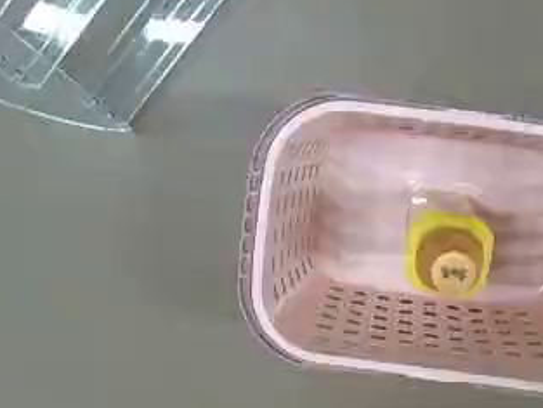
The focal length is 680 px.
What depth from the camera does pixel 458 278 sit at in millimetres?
416

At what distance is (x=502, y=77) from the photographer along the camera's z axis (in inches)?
23.91

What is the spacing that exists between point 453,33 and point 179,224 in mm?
319

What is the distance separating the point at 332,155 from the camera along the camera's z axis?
2.072ft

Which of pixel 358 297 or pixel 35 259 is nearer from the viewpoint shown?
pixel 358 297

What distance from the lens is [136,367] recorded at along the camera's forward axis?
708 millimetres

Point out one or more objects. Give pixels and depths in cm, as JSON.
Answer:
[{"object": "cap", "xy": [450, 261], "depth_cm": 41.5}]

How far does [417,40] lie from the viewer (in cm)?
61.8

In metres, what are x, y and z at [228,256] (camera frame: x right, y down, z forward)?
(-0.040, 0.052, 0.676)

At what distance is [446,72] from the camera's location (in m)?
0.616

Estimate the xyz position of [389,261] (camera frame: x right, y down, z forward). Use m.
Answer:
(0.114, 0.055, 0.641)

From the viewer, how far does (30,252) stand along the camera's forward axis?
713 millimetres

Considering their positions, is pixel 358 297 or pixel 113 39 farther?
pixel 113 39

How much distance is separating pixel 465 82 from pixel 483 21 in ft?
0.188

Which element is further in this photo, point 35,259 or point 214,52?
point 35,259

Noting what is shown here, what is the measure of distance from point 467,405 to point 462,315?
116 millimetres

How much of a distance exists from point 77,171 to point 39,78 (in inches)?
3.60

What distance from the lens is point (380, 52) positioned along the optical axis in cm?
62.5
